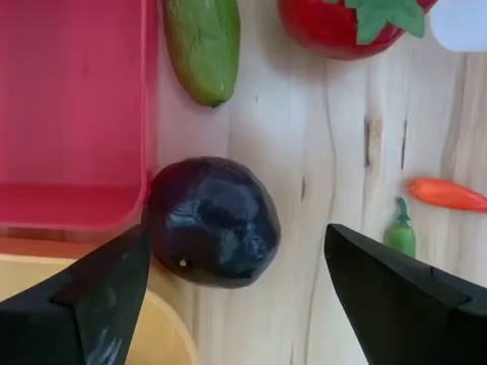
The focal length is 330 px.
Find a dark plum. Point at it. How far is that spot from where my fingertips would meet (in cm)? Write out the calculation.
Where the fingertips would meet: pixel (239, 240), depth: about 10.9 cm
Dark plum: pixel (212, 220), depth: about 14.0 cm
Ahead = object depth - fingertip depth = 14.0 - 10.9 = 3.1 cm
Right of the fingertips: about -0.8 cm
Down from the fingertips: about -0.3 cm
Distance = sqrt(ahead^2 + right^2 + down^2) = sqrt(3.1^2 + (-0.8)^2 + (-0.3)^2) = 3.2 cm
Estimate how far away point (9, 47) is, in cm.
18.3
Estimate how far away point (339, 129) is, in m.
0.19
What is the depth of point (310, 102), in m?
0.18
